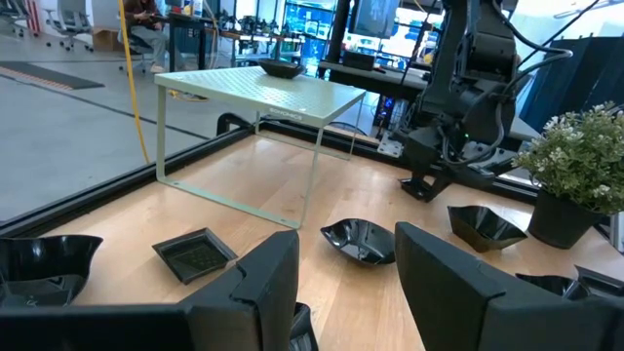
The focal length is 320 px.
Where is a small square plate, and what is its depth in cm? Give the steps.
Pixel: (196, 253)
Edge pixels: (167, 265), (220, 241)
Apparent size = √((220 − 167)² + (265 − 241)²) = 58 px
Real size ≈ 5.8 cm
Distance = focal length × real size ÷ apparent size = 320 × 5.8 ÷ 58 = 32.0 cm
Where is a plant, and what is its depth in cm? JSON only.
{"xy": [572, 159], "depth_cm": 42.4}
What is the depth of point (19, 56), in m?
4.267
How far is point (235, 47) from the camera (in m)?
4.438
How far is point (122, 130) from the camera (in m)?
2.758
